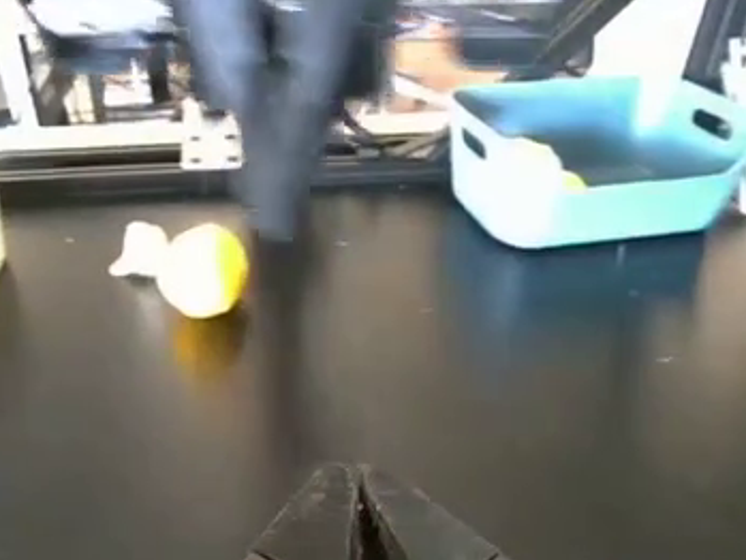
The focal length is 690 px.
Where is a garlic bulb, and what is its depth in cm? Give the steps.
Location: (137, 251)
Edge pixels: (131, 276), (152, 225)
Apparent size = sqrt((152 - 131)^2 + (276 - 225)^2) = 55 px
Actual size: about 3.8 cm
Distance from the camera = focal length * actual size / apparent size = 690 * 3.8 / 55 = 47.7 cm
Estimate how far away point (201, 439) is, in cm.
34.8
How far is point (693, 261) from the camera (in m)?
0.481
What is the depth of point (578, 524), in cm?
30.3
